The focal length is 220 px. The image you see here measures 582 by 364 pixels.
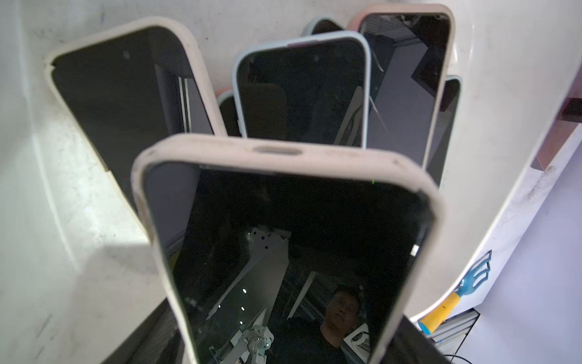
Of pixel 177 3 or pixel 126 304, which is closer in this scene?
pixel 177 3

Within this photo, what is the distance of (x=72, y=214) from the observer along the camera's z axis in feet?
0.408

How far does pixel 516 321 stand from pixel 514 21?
0.707 metres

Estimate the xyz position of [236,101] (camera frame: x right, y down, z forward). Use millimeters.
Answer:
(-28, -38, 107)

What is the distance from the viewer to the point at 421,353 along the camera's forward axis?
0.220ft

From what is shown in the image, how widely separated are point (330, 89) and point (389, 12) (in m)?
0.058

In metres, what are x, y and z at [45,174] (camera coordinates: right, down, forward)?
(-0.132, -0.004, 0.110)

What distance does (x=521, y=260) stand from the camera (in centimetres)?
56.4

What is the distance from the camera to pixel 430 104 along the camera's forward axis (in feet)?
0.529

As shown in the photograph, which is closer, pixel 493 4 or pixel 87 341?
pixel 87 341

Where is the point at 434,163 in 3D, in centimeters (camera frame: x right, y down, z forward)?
(13.3, -1.6, 20.9)

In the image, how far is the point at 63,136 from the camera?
110mm

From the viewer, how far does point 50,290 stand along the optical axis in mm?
113

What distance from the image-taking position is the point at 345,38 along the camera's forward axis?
0.352 feet

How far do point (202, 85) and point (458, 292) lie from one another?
1.993ft

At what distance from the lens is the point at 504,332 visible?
59.7 centimetres

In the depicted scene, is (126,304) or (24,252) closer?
(24,252)

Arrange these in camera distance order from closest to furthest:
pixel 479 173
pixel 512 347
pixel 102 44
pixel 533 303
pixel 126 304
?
1. pixel 102 44
2. pixel 126 304
3. pixel 479 173
4. pixel 533 303
5. pixel 512 347

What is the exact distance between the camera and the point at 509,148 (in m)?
0.203

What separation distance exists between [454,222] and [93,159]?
314mm

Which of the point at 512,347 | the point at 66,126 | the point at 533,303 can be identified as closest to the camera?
the point at 66,126

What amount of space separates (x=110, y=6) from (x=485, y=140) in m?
0.300

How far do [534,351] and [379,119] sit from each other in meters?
0.773
